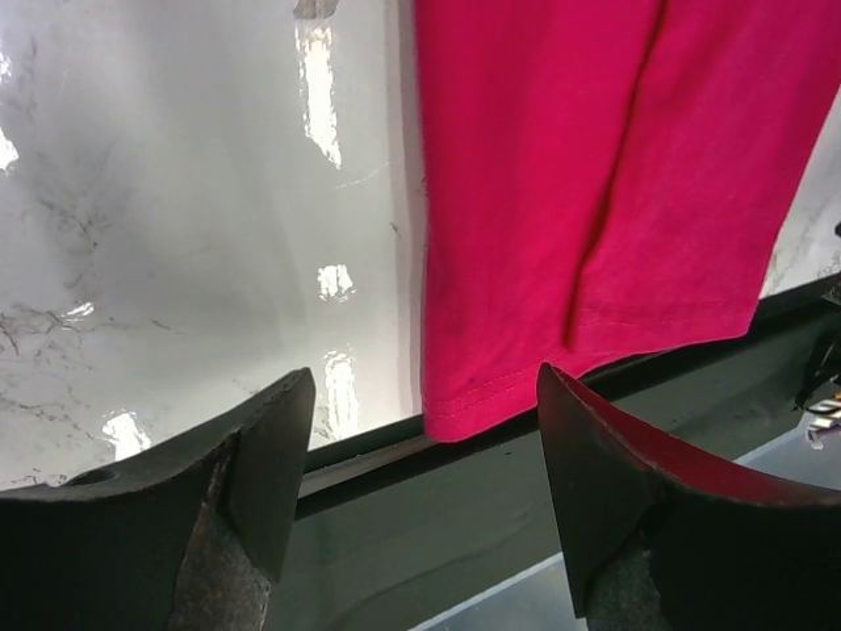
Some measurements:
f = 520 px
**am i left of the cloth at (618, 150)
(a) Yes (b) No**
a

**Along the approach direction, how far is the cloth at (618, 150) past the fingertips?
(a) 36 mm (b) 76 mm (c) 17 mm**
b

